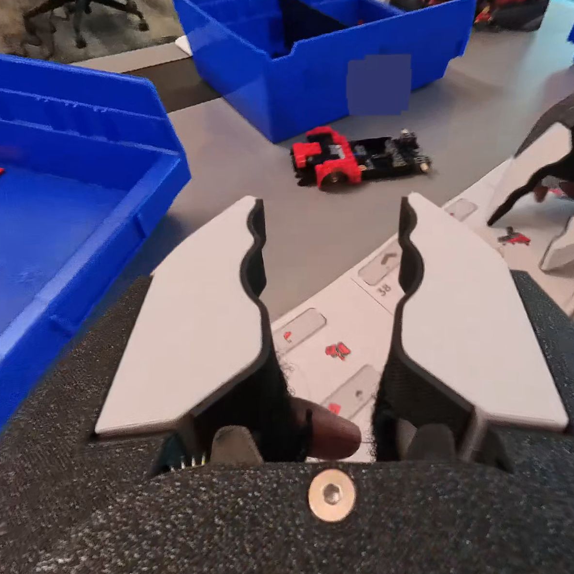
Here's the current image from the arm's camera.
the camera and the spot at x=292, y=380 less than 300 mm apart? Answer yes or no.
yes

The grey tabletop @ x=491, y=93 or the spot at x=405, y=211: which one is farther away from the camera? Use a full sentence.
Looking at the grey tabletop @ x=491, y=93 and the spot at x=405, y=211, the one further back is the grey tabletop @ x=491, y=93.

Is the spot at x=292, y=270 nearer than 400 mm to the camera or not? Answer yes or no.
yes

camera to the spot at x=470, y=105 longer than camera to the spot at x=436, y=284? Answer yes or no.
yes

Report the point-to-point distance between the spot at x=405, y=211 and the grey tabletop @ x=491, y=93. I need it in mm. Use a full sentence.
distance from the spot at x=405, y=211 to the grey tabletop @ x=491, y=93 is roughly 458 mm

What's the range from the camera to the spot at x=199, y=367 (mm)? Use a full sentence.
Relative to the camera, the spot at x=199, y=367 sits at a depth of 77 mm.

how far is the spot at x=436, y=284 from the spot at x=292, y=270 in real life
I need it in mm. Use a full sentence.
The 3D distance between the spot at x=292, y=270 and the spot at x=436, y=284 comes to 210 mm.

Can you measure the spot at x=470, y=105 to the spot at x=360, y=518 (mm)? Use a full sentence.
The distance of the spot at x=470, y=105 from the spot at x=360, y=518 is about 498 mm.

